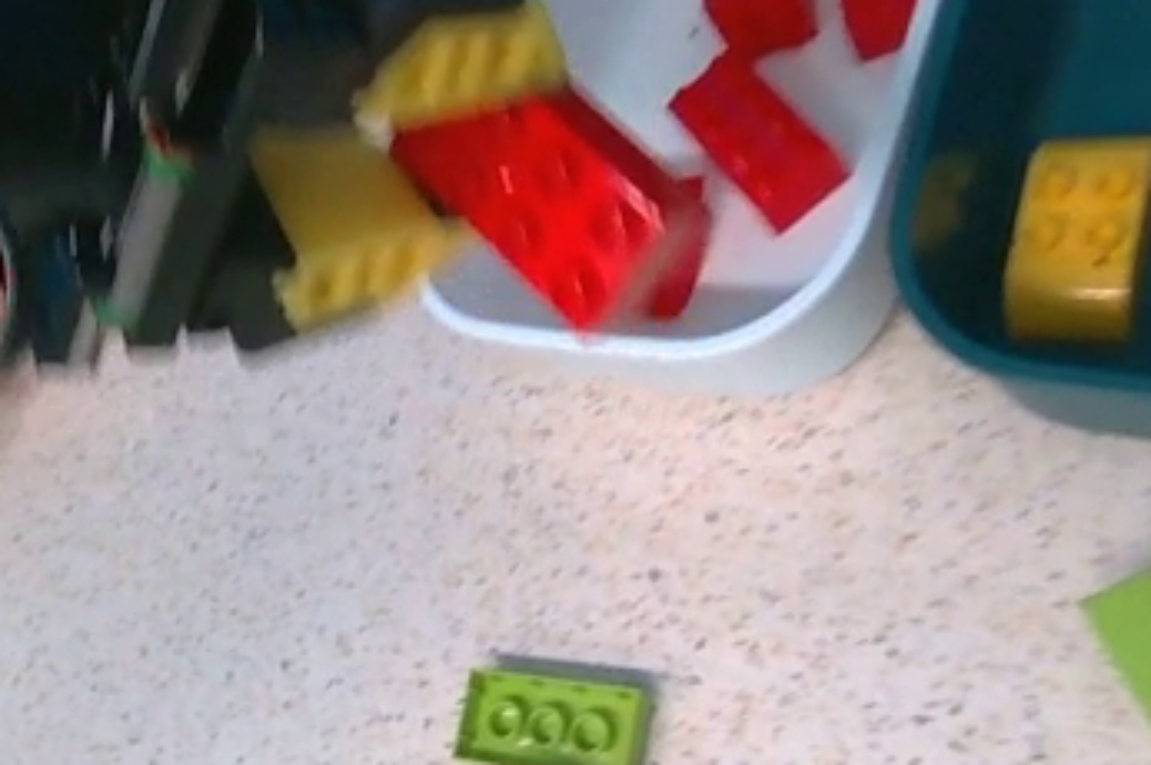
Going from the bottom of the image toward the top, which do you get to later: the red lego at pixel (760, 141) or the small green square brick at pixel (560, 730)? Answer in JSON.
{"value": "the red lego"}
Looking from the camera, should the label 'the red lego at pixel (760, 141) is on the left of the small green square brick at pixel (560, 730)' be rejected? Answer in JSON.
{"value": "yes"}
If the image is covered over from the bottom upward, is the yellow brick at pixel (1086, 214) hidden before the small green square brick at pixel (560, 730)? Answer in JSON.
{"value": "no"}
Sliding the red lego at pixel (760, 141) straight sideways in the image until it meets the small green square brick at pixel (560, 730), which direction would it travel: right or left? Answer in JSON.
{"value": "left"}
